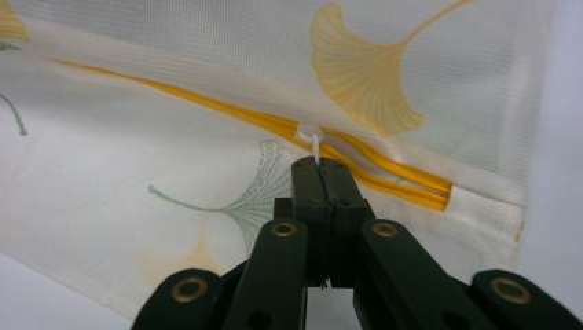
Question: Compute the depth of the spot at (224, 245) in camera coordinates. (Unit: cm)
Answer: around 12 cm

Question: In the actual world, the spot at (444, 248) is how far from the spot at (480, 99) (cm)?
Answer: around 6 cm

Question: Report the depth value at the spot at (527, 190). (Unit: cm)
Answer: around 12 cm

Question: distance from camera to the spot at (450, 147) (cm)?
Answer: around 13 cm

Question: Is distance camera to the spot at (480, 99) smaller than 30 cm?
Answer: yes

